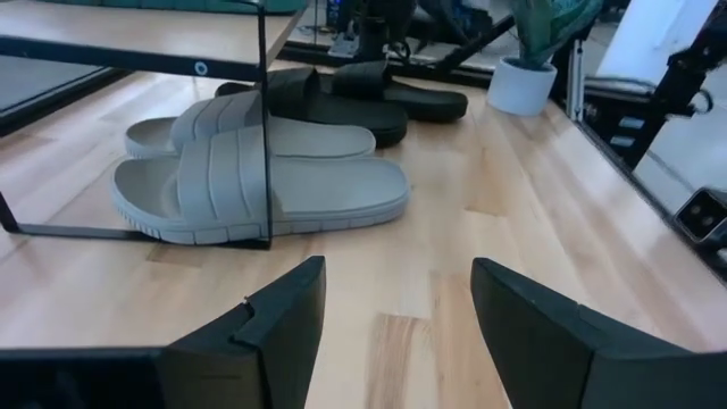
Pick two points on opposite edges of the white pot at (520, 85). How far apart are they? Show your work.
True size ≈ 8.9 cm
Edge pixels: (493, 77), (547, 94)
Size in the image = √((547 − 493)² + (94 − 77)²) = 57 px
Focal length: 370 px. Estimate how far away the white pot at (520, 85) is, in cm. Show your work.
Depth = focal length × true size ÷ size in the image = 370 × 8.9 ÷ 57 = 57.8 cm
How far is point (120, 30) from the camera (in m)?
0.260
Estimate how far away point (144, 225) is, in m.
0.277
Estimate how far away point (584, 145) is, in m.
0.478
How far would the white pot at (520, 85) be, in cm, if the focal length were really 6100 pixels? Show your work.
Depth = focal length × true size ÷ size in the image = 6100 × 8.9 ÷ 57 = 952.5 cm
